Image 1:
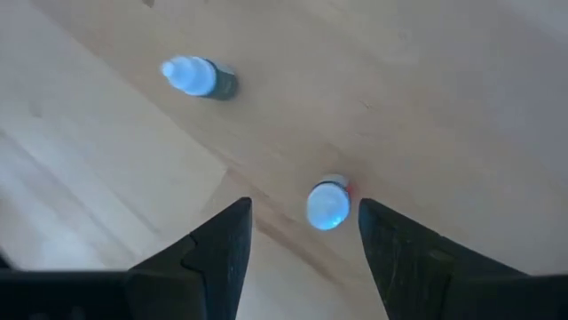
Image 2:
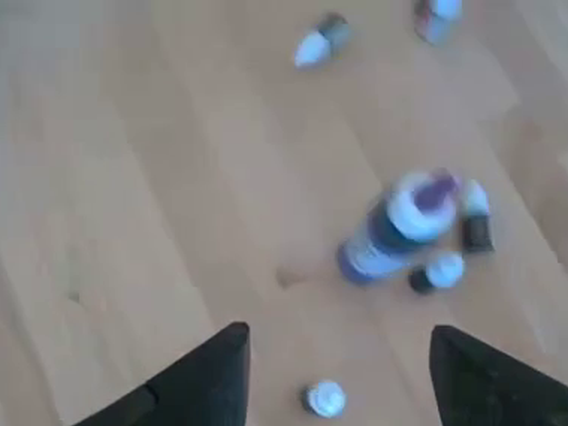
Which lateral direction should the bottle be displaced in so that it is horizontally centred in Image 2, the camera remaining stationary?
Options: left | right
left
